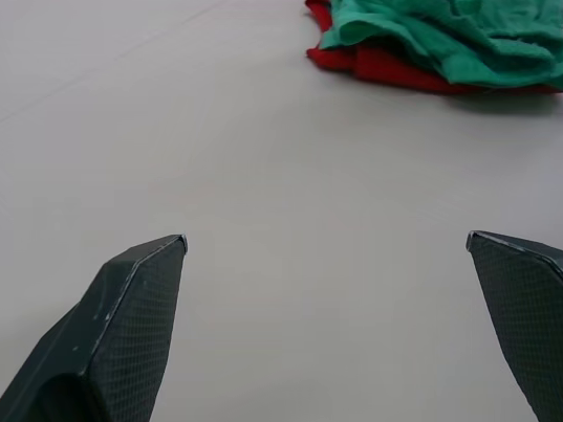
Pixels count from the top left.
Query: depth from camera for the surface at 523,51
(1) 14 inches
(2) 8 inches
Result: (1) 14 inches
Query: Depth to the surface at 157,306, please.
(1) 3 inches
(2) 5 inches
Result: (1) 3 inches
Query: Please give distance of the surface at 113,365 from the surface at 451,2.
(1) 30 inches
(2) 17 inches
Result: (2) 17 inches
